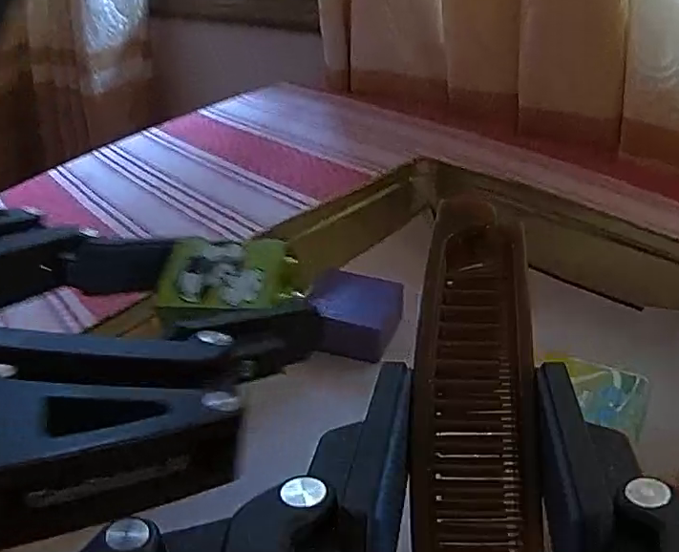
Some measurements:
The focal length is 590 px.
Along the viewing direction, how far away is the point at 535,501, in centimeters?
9.5cm, roughly.
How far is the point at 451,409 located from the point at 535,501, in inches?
I get 1.0in.
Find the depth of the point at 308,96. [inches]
It's roughly 23.6in from the lens.
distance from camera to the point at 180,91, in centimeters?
About 90.3cm.
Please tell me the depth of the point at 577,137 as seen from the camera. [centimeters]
That's 44.2cm.
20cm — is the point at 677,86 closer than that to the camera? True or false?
False
